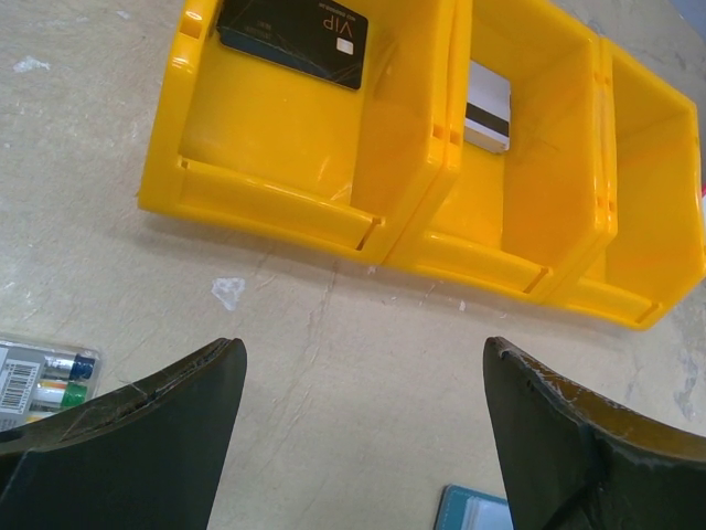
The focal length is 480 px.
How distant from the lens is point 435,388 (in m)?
0.289

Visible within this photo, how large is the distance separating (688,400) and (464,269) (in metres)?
0.309

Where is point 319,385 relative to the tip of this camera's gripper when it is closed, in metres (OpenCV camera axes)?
(-0.021, 0.039, 0.108)

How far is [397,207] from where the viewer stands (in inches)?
9.08

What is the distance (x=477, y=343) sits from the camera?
12.20 inches

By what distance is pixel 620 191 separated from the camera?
384mm

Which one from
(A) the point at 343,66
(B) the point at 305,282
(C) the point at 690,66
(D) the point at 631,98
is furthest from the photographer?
(C) the point at 690,66

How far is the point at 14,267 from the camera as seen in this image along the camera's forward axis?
0.206 m

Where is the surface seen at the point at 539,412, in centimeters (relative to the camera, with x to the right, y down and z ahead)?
(3.8, 3.0, 9.4)

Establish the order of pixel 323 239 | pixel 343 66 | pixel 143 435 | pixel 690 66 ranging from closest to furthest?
pixel 143 435 < pixel 323 239 < pixel 343 66 < pixel 690 66

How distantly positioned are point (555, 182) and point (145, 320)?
0.251m

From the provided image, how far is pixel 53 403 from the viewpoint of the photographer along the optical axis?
194 millimetres

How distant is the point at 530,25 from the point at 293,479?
0.301m

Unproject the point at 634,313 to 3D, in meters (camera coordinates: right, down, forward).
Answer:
(0.207, 0.035, 0.331)

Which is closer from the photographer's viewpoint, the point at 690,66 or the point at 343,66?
the point at 343,66

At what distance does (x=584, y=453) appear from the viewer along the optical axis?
0.238 ft

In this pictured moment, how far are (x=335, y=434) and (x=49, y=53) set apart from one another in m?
0.230

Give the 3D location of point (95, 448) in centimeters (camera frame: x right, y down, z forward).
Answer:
(-3.9, 2.8, 7.4)

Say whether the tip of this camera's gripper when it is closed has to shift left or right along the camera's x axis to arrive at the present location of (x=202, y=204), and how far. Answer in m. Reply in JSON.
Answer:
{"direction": "left", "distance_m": 0.068}

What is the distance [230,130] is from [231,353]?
0.520ft

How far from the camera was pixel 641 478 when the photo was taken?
5.6 centimetres

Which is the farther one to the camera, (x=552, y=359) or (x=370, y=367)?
(x=552, y=359)

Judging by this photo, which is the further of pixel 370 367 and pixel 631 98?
pixel 631 98

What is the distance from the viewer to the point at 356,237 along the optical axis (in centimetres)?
24.0

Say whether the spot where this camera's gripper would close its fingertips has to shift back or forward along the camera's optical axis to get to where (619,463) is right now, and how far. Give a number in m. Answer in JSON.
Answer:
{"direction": "back", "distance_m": 0.087}

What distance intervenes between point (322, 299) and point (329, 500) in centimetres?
10.6

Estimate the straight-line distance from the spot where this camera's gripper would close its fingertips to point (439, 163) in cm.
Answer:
10.8
